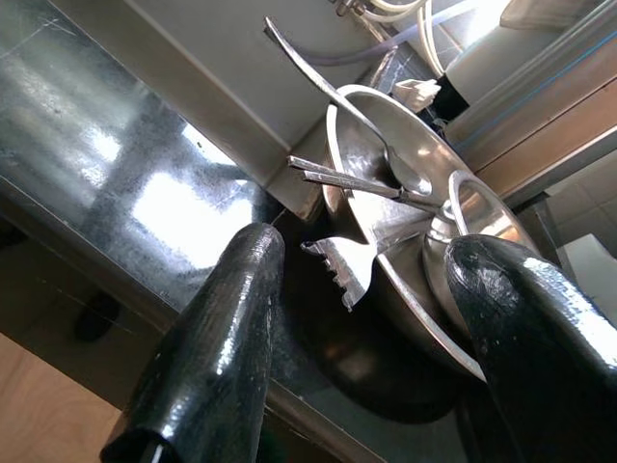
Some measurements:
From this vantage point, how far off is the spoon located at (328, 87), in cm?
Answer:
19.4 centimeters
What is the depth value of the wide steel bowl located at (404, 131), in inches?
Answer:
11.0 inches
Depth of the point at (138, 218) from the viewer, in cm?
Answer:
12.6 centimeters
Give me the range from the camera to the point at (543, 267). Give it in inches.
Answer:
3.0 inches
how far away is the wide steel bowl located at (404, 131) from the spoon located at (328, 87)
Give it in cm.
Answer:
10.3 centimeters
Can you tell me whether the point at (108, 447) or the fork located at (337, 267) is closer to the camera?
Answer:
the point at (108, 447)
